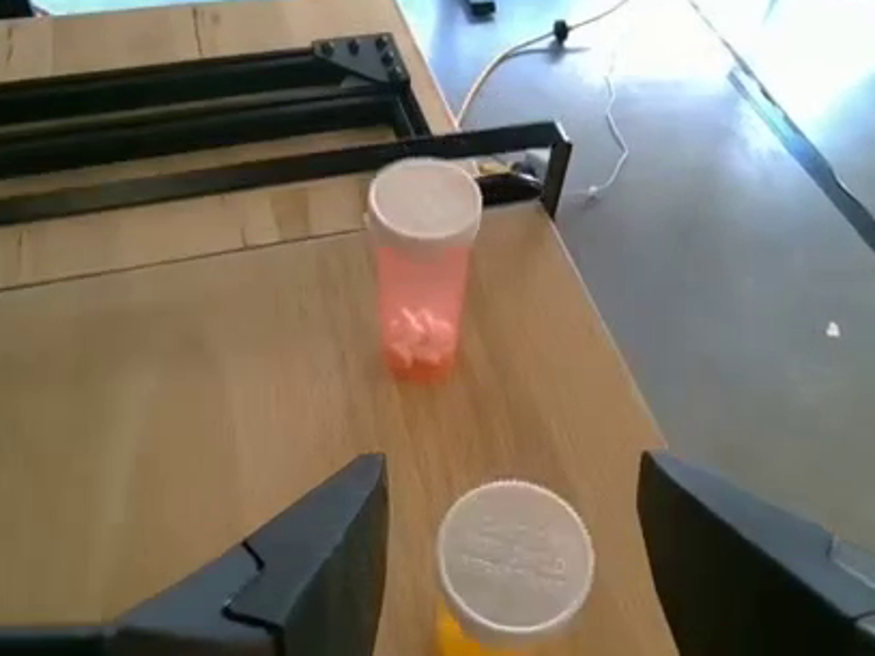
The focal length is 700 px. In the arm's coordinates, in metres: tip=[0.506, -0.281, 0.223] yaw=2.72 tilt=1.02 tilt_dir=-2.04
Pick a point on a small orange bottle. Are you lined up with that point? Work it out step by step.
Small orange bottle: pixel (493, 603)
Where the gripper would land if lowered straight down: (517, 508)
Gap right in the image ≈ -0.004 m
Gap up in the image ≈ -0.015 m
Image right, in the arm's axes = (cos(yaw), sin(yaw)) = (cos(2.72), sin(2.72)) = (-0.912, 0.409)
Image up, in the arm's axes = (-sin(yaw), cos(yaw)) = (-0.409, -0.912)
Move = gap right × image right + gap up × image up = -0.004 × (-0.912, 0.409) + (-0.015) × (-0.409, -0.912) = (0.010, 0.012) m
Target = tip + move = (0.506, -0.281) + (0.010, 0.012) = (0.516, -0.269) m
Length of the move = √(0.010² + 0.012²) = 0.016 m
Lined up (within 0.02 m)? 0.016 < 0.02, so yes
